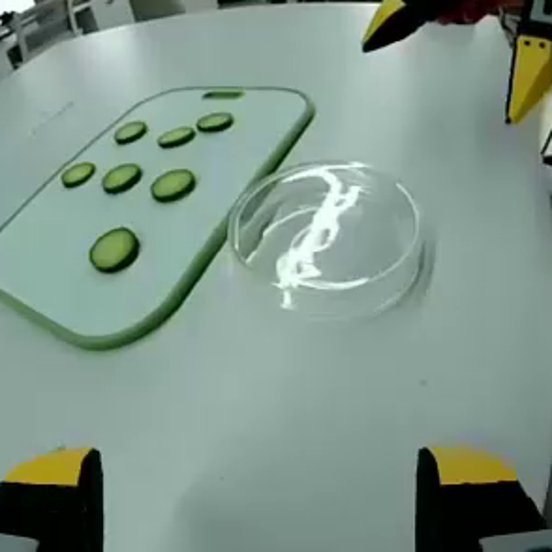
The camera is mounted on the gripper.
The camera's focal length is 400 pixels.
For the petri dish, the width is 4.3 in.
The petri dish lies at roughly 9.0 in from the camera.
